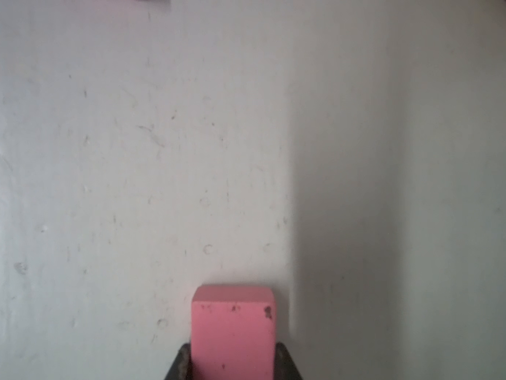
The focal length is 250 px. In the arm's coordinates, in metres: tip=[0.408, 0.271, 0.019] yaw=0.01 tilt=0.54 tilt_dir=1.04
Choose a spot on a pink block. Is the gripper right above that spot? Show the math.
Pink block: at (232, 323)
Going straight down, the gripper lands at: (234, 356)
Error right in the image ~ -0.004 m
Error up in the image ~ 0.018 m
Image right, in the arm's axes = (cos(yaw), sin(yaw)) = (cos(0.01), sin(0.01)) = (1.000, 0.010)
Image up, in the arm's axes = (-sin(yaw), cos(yaw)) = (-0.010, 1.000)
Move = error right * image right + error up * image up = -0.004 * (1.000, 0.010) + 0.018 * (-0.010, 1.000) = (-0.004, 0.018) m
New position = tip + move = (0.408, 0.271) + (-0.004, 0.018) = (0.404, 0.289) m
Distance to move = sqrt((-0.004)**2 + 0.018**2) = 0.018 m
Lined up (within 0.02 m)? 0.018 < 0.02, so yes
